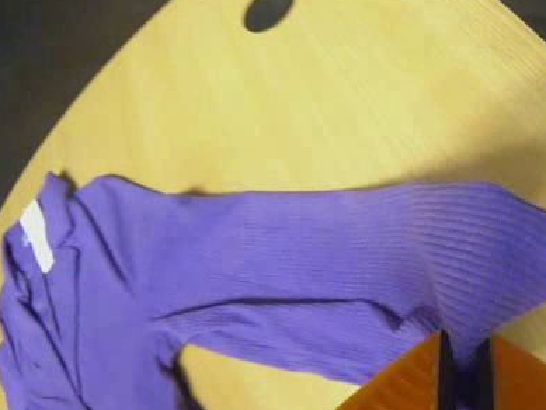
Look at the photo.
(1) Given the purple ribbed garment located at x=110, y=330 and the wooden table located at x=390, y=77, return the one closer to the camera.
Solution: The wooden table, it seems.
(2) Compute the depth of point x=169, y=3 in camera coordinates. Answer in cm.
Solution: Approximately 47.9 centimetres.
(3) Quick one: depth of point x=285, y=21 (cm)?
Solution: Somewhere near 35.5 centimetres.
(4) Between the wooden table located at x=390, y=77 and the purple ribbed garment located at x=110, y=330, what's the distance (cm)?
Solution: Roughly 34.8 centimetres in a straight line.
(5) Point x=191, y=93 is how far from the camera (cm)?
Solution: Maybe 40.2 centimetres.
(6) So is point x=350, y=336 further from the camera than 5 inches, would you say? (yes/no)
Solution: Yes
